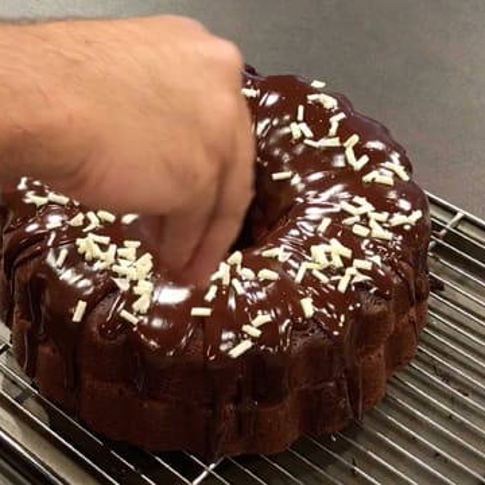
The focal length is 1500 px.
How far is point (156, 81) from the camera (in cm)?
62.6
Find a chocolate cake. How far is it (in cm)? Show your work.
Position in the image: (253, 309)
Edges: (19, 361), (427, 224)
Size in pixels = sqrt((427 - 19)^2 + (361 - 224)^2) = 430 px
Physical size: about 23.5 cm
Distance from the camera = focal length * physical size / size in pixels = 1500 * 23.5 / 430 = 82.0 cm
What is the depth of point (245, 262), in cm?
81.7
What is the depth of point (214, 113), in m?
0.63
